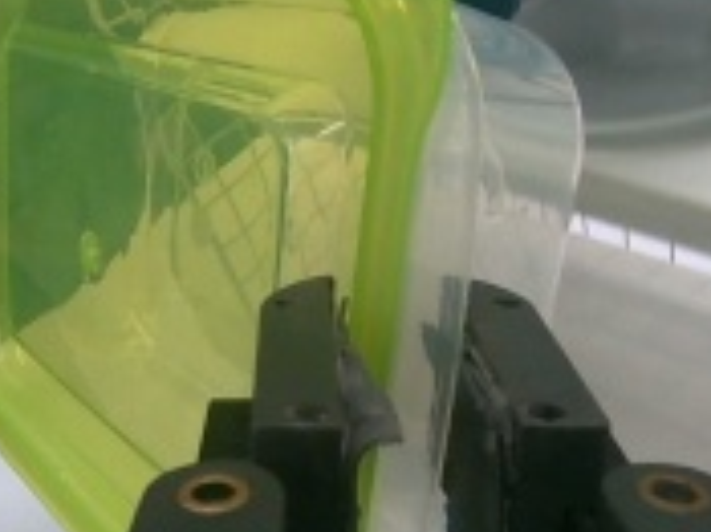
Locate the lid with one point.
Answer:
(152, 160)

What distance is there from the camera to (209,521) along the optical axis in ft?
0.205

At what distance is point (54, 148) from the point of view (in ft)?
0.610

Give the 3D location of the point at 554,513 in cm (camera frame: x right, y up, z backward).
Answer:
(1.7, -2.1, -7.5)

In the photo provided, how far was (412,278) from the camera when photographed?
0.092m

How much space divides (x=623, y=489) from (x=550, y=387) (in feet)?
0.042

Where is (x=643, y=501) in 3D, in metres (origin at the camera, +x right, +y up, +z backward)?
(0.022, -0.018, -0.068)

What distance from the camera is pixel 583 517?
0.074 metres

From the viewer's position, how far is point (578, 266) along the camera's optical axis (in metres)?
0.462

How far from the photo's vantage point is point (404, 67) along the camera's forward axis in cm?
8.9

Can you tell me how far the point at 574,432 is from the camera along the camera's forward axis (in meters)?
0.073

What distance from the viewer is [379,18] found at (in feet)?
0.299
